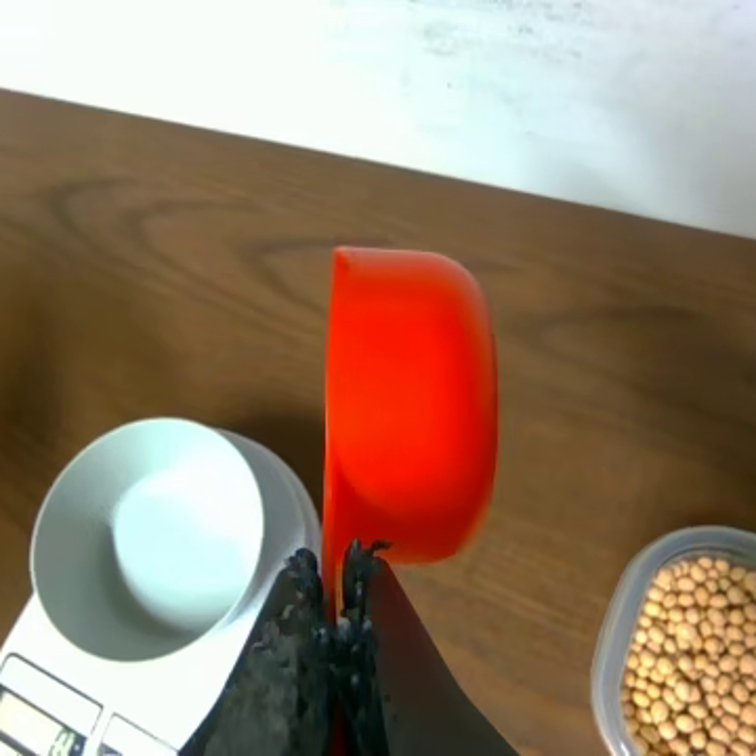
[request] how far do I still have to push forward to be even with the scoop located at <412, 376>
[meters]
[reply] 0.022 meters
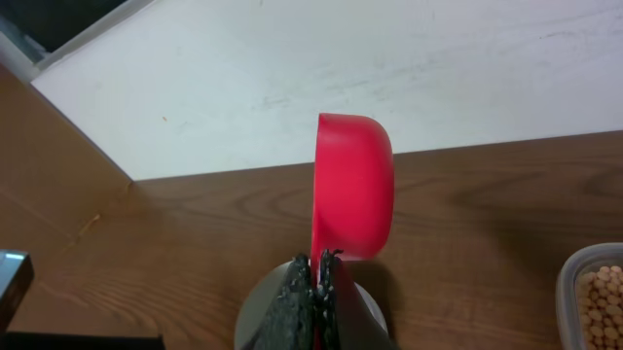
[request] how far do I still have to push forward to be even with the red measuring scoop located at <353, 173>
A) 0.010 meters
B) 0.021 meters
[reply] B
